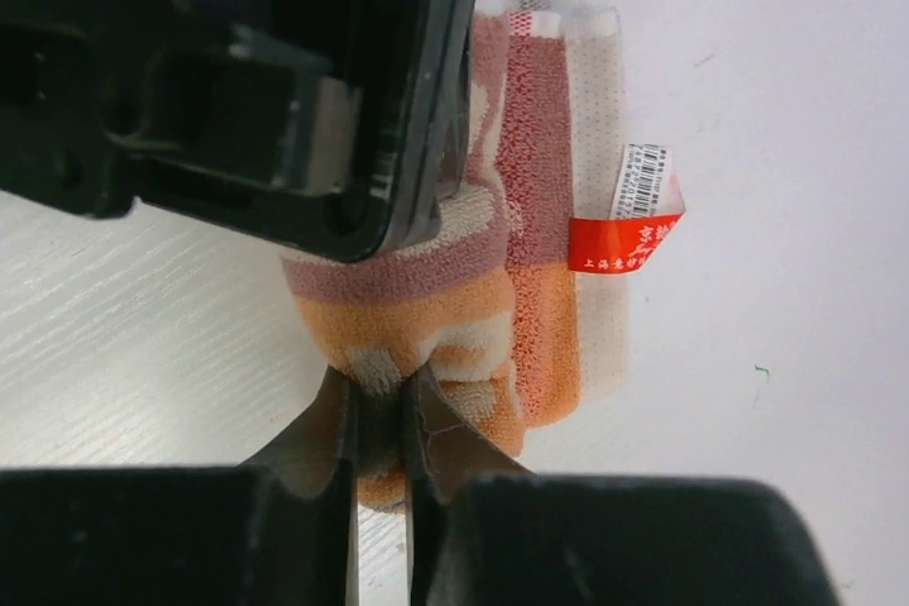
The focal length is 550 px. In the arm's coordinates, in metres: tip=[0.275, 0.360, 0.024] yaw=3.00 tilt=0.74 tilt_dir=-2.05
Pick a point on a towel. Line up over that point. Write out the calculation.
Towel: pixel (472, 305)
Where the gripper would land: (367, 349)
Error right in the image ≈ 0.012 m
Error up in the image ≈ 0.022 m
Image right, in the arm's axes = (cos(yaw), sin(yaw)) = (cos(3.00), sin(3.00)) = (-0.990, 0.141)
Image up, in the arm's axes = (-sin(yaw), cos(yaw)) = (-0.141, -0.990)
Move = error right × image right + error up × image up = 0.012 × (-0.990, 0.141) + 0.022 × (-0.141, -0.990) = (-0.015, -0.020) m
Target = tip + move = (0.275, 0.360) + (-0.015, -0.020) = (0.260, 0.340) m
Distance to move = √((-0.015)² + (-0.020)²) = 0.025 m
Lined up already (within 0.02 m)? 0.025 ≥ 0.02, so no
